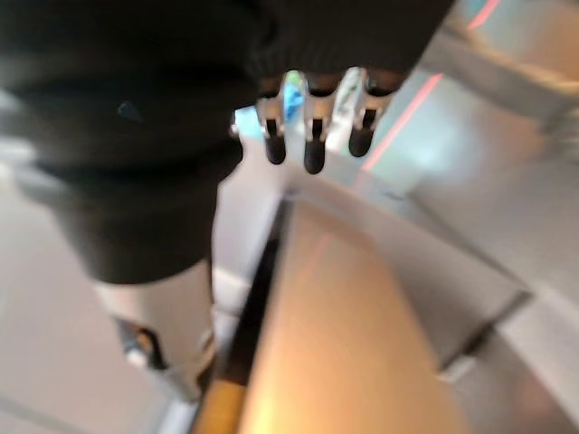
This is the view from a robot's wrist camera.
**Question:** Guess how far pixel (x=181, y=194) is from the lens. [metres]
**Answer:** 0.097 m

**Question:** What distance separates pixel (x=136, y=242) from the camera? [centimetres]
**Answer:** 10.7 cm

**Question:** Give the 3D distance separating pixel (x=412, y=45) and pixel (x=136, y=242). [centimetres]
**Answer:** 10.5 cm

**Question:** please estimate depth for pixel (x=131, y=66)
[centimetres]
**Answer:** 6.7 cm

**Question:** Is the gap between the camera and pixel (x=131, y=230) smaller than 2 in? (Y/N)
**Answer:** N

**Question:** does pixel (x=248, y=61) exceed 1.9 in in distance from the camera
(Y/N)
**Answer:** Y

